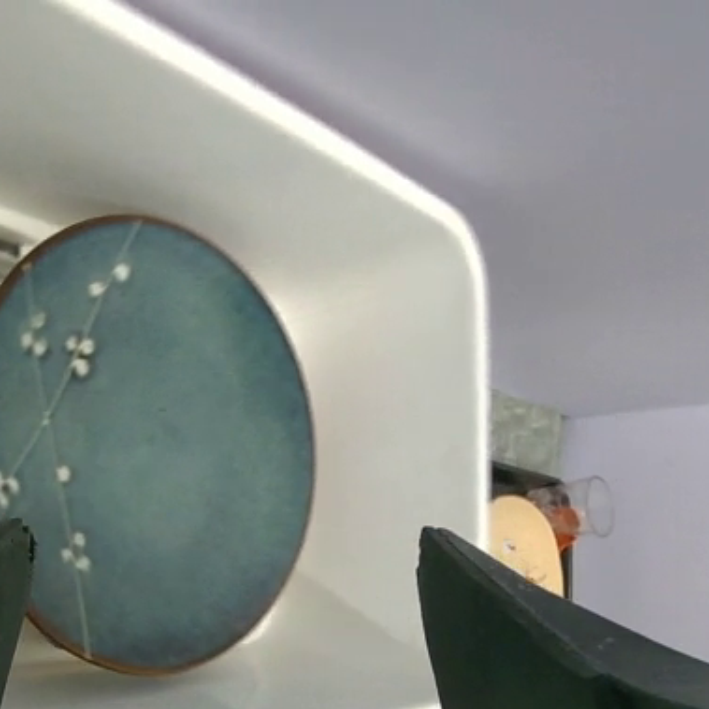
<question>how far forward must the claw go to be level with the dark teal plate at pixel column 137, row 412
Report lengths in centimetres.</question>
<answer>16.2</answer>
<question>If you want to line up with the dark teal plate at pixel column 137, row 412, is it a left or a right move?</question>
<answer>left</answer>
